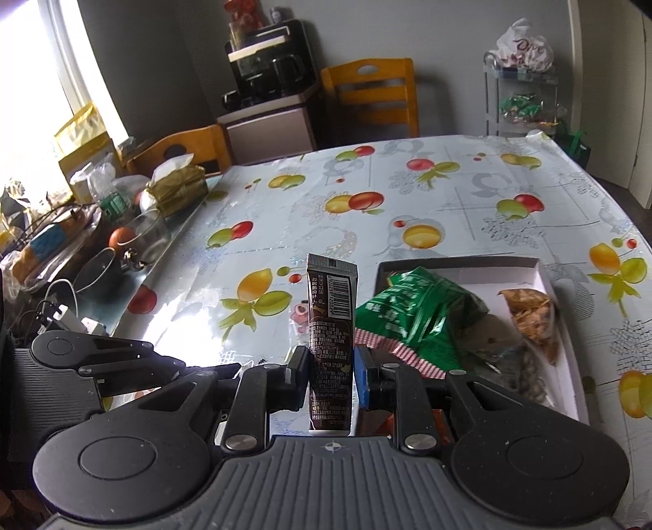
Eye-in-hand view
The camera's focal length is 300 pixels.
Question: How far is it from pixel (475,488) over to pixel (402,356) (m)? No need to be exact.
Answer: 0.19

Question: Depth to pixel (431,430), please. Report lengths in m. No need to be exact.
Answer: 0.06

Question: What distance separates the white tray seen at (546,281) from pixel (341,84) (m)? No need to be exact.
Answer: 1.32

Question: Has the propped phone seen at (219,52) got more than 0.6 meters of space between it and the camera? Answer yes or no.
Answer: Not in frame.

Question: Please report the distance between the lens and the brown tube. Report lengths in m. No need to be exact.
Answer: 0.13

